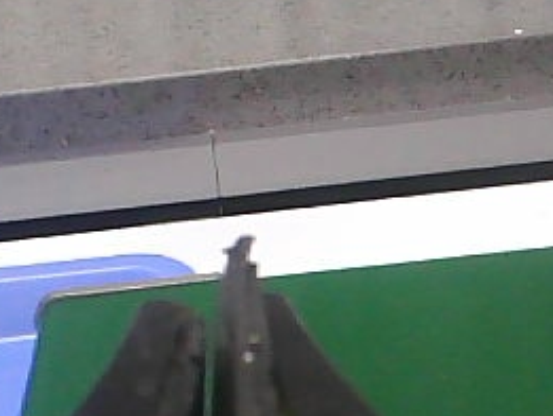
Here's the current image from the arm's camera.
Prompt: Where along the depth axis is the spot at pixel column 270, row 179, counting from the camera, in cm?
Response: 62.0 centimetres.

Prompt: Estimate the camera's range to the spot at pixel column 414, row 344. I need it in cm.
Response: 39.9 centimetres.

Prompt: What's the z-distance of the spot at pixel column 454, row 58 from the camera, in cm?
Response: 58.4 centimetres.

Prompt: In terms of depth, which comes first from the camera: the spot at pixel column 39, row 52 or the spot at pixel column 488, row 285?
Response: The spot at pixel column 488, row 285.

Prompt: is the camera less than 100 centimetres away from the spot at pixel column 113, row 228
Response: Yes.

